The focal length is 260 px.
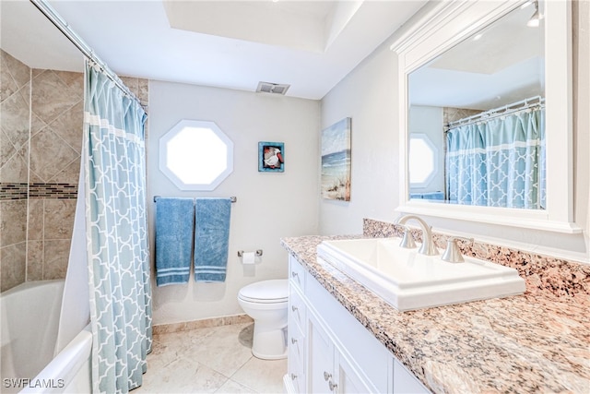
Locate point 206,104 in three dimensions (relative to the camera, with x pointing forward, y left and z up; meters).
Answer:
(2.29, 0.78, 0.81)

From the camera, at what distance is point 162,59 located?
1803 mm

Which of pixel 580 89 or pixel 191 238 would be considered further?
pixel 191 238

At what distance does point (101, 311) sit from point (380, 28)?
2141 mm

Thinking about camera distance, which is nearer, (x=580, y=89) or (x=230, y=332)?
(x=580, y=89)

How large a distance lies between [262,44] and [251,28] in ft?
0.36

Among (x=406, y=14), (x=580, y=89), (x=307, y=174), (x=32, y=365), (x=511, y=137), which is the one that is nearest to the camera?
(x=580, y=89)

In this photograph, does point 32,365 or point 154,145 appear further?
point 154,145

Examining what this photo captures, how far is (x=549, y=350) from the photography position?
1.65 ft

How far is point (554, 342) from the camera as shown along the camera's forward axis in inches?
20.8

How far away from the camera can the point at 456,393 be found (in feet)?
1.31

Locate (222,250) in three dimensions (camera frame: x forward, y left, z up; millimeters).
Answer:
(2256, 627, -463)

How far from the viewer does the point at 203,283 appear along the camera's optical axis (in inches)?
91.1

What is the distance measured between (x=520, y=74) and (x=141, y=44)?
195cm

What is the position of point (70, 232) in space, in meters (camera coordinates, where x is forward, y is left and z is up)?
(1.97, 1.70, -0.27)

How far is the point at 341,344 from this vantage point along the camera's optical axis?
86cm

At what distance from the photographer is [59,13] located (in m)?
1.36

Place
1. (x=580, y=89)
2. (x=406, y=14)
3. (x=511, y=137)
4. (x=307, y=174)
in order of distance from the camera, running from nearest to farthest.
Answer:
(x=580, y=89) < (x=511, y=137) < (x=406, y=14) < (x=307, y=174)

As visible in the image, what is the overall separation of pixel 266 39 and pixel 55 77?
164 centimetres

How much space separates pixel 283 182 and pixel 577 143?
1.99 metres

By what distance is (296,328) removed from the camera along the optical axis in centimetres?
139

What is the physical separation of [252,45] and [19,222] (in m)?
2.00

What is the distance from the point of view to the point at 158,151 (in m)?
2.19
